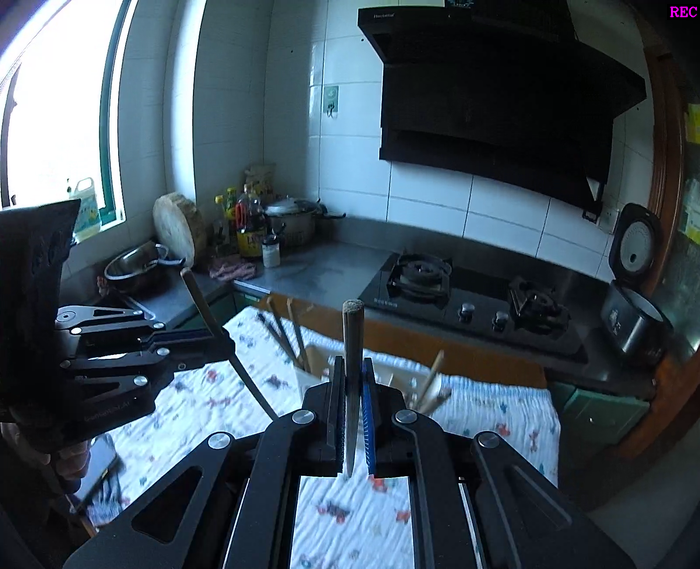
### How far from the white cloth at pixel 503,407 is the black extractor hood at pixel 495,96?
0.926 m

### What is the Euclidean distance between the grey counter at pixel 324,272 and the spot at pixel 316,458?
0.883 m

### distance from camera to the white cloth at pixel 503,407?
0.436 m

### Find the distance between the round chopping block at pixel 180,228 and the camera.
0.787 m

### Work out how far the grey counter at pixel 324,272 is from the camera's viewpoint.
0.935 m

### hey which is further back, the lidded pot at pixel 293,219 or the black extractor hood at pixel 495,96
the lidded pot

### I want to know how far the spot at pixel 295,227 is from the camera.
1.058 m

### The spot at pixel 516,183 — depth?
0.762 m

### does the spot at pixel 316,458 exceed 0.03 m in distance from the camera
yep

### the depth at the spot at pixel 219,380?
0.478 m

